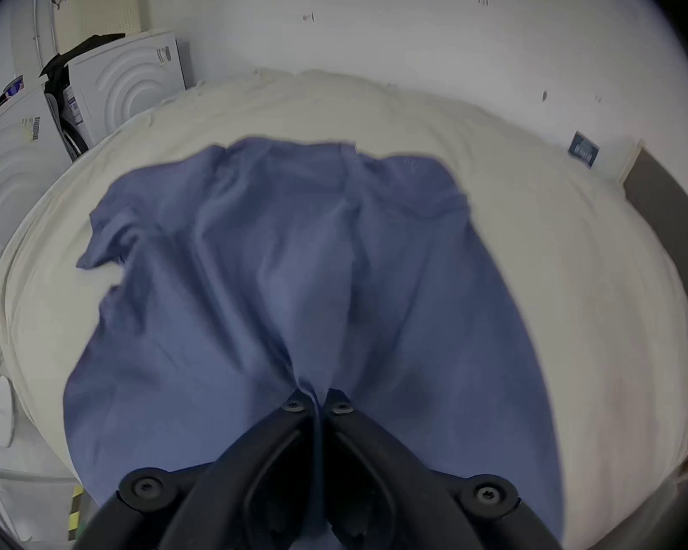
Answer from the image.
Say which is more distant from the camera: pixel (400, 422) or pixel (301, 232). pixel (301, 232)
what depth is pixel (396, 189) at 9.4 inches
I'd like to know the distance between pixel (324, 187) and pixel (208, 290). 5.7 inches
